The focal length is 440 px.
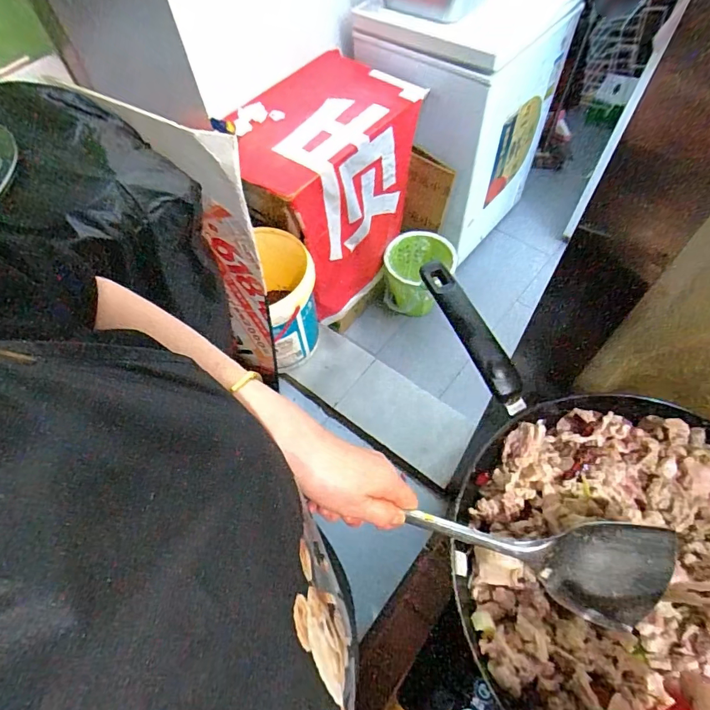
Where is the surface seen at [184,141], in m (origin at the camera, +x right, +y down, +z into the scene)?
(-0.272, -0.341, 0.711)

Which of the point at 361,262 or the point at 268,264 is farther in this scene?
the point at 361,262

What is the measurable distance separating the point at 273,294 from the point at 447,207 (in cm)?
65.4

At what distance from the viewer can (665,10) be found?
177.3 cm

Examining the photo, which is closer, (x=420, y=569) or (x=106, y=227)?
(x=420, y=569)

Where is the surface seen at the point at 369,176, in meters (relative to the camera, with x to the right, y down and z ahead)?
(0.039, -0.495, 1.231)

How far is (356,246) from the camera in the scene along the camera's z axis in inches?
54.23

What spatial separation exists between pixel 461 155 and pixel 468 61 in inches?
10.74

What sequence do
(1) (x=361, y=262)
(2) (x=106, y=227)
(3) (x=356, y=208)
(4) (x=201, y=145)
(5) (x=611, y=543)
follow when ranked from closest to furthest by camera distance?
(5) (x=611, y=543) → (2) (x=106, y=227) → (4) (x=201, y=145) → (3) (x=356, y=208) → (1) (x=361, y=262)

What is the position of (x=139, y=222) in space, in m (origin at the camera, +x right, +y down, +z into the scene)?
(-0.296, -0.183, 0.611)

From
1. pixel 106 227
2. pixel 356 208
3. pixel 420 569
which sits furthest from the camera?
pixel 356 208

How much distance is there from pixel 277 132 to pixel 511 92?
67.0 cm

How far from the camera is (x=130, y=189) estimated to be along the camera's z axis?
0.606m

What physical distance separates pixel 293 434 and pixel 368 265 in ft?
4.016

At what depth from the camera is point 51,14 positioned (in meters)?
0.762

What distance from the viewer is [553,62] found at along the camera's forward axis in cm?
133.0

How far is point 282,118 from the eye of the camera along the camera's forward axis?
1197 millimetres

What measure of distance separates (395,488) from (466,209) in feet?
4.344

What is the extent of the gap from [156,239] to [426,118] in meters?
0.983

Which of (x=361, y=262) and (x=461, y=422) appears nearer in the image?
(x=461, y=422)

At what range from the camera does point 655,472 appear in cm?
40.4

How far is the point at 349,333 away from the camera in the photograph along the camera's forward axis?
1768mm

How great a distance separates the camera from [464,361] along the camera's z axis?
160.0 cm
